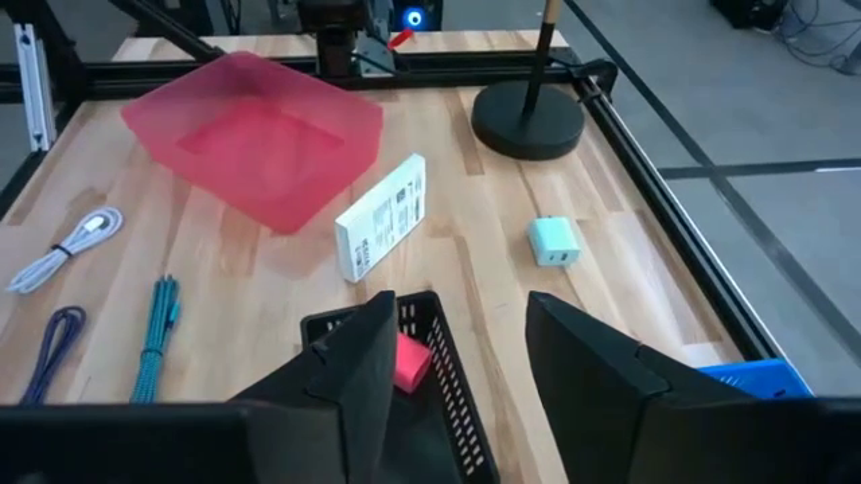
Is the mint-green cube @ (554, 244) the wrong answer to 'which is more to the right in this image, the mint-green cube @ (554, 244) or the pink plug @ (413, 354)?'
no
If your gaze crosses the photo side to side and lands on the mint-green cube @ (554, 244) later than the pink plug, which edge is it heading toward, right or left?
right
